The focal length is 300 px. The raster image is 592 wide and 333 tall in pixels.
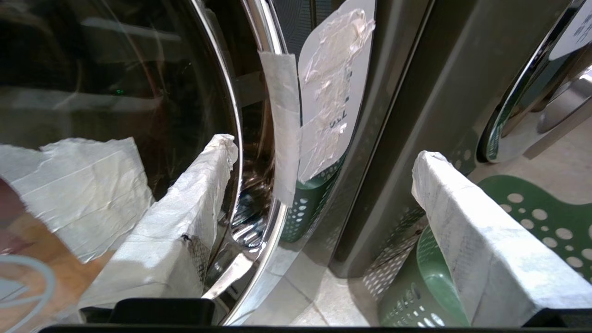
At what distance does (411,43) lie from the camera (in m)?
0.222

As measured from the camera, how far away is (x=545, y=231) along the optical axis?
0.452 metres

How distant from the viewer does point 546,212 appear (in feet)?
1.451

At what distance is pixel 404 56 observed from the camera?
22.9cm

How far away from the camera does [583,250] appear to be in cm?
42.5

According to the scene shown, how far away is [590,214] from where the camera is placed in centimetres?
40.8
